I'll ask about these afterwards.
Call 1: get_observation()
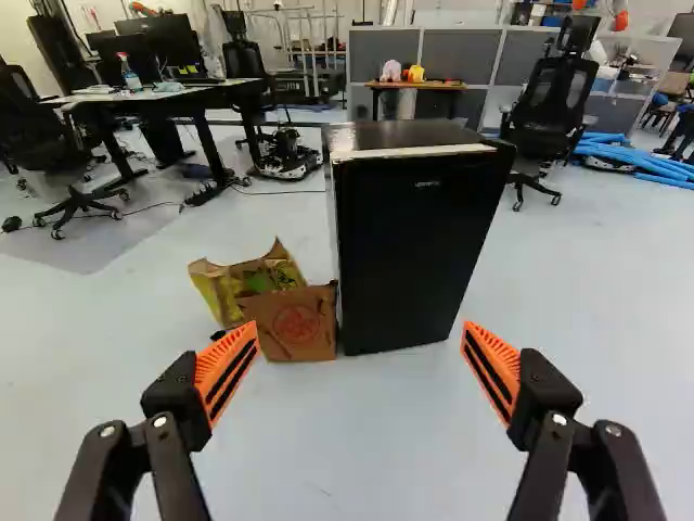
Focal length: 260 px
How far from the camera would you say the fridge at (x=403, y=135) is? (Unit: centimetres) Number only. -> 74
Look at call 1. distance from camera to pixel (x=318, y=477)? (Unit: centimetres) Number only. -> 77
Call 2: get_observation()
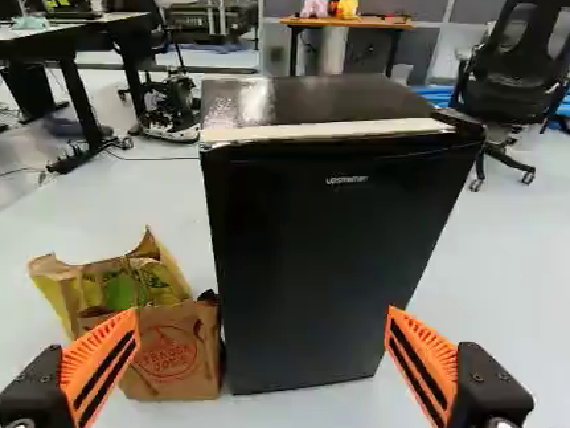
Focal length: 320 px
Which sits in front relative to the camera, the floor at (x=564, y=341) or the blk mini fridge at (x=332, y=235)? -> blk mini fridge
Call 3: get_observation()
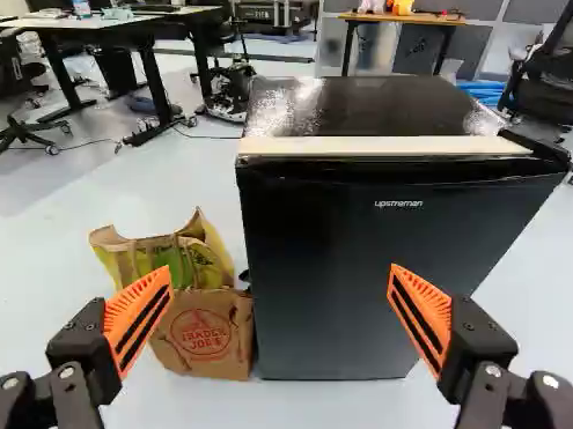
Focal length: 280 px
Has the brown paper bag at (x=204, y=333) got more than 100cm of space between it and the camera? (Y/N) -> N
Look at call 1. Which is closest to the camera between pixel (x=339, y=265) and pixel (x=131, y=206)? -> pixel (x=339, y=265)
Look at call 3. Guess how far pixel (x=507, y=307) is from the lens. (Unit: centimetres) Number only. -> 108
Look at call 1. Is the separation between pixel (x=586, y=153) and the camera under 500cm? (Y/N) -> Y
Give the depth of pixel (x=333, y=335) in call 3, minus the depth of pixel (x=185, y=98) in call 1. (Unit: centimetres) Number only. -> -106
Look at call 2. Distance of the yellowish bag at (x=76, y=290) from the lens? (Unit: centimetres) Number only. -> 97
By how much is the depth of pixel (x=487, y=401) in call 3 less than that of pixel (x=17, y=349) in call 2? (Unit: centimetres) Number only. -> 87
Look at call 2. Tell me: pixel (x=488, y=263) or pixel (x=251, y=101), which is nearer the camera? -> pixel (x=251, y=101)
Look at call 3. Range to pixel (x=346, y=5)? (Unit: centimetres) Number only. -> 259
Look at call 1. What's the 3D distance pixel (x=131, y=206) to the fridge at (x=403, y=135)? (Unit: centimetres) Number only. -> 243
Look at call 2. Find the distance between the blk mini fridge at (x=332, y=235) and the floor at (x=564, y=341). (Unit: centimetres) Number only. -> 113
